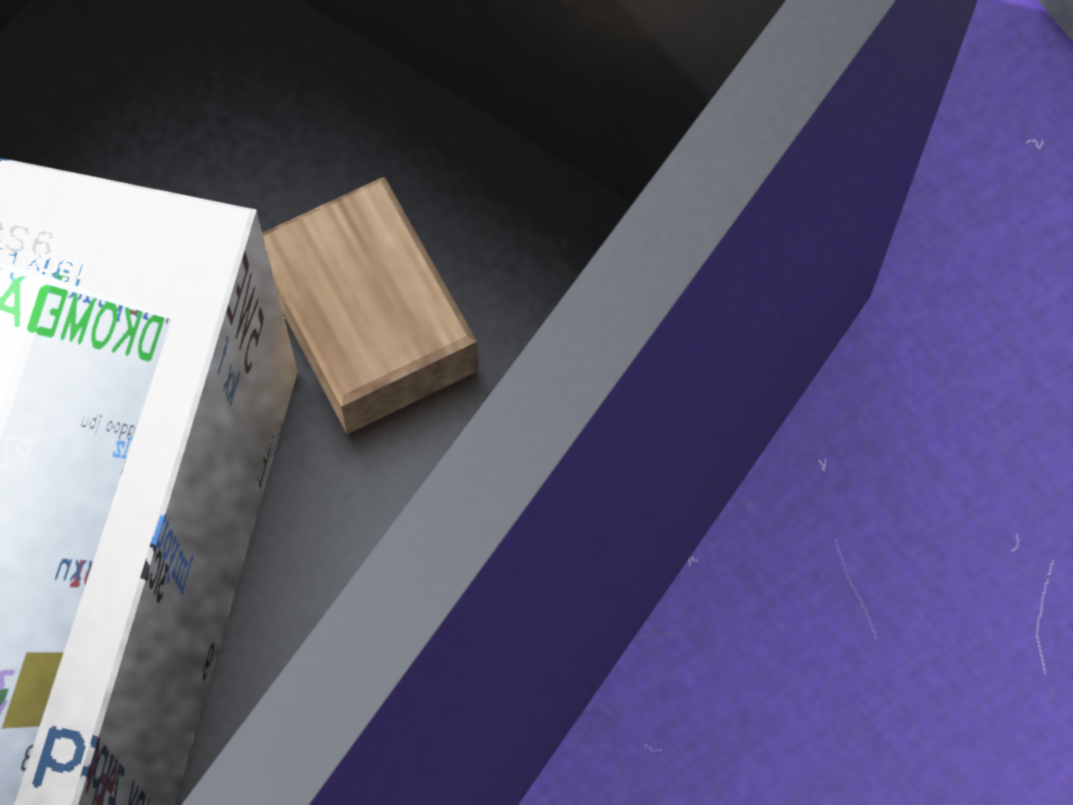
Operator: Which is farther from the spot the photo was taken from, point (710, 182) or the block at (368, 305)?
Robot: the block at (368, 305)
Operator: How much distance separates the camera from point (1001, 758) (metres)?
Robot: 0.41 m
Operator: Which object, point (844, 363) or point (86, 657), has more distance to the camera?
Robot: point (844, 363)
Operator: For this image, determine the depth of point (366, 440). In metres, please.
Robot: 0.43 m
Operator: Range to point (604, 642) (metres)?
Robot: 0.38 m
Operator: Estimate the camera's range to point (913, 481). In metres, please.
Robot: 0.43 m
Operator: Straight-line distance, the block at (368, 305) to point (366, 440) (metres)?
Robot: 0.03 m
